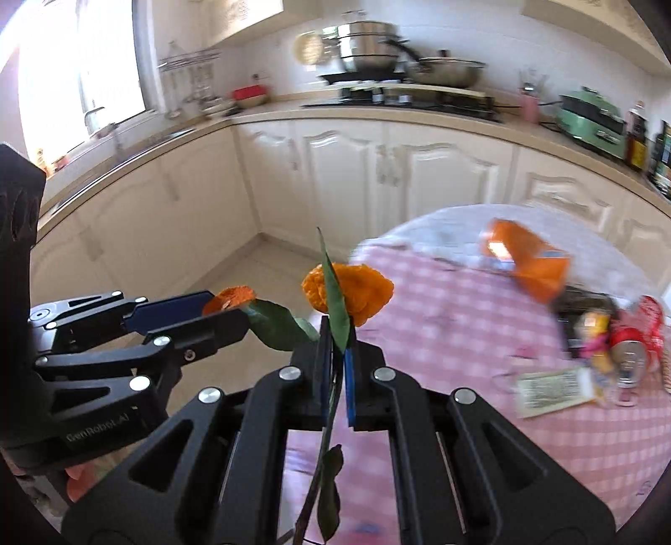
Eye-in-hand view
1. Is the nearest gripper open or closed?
Closed on a stem.
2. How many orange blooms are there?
There are two orange blooms.
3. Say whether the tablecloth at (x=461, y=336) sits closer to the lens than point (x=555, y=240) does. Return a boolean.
true
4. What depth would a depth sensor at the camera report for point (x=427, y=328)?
21.4 cm
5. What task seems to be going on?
Handling artificial-looking flowers with grippers.
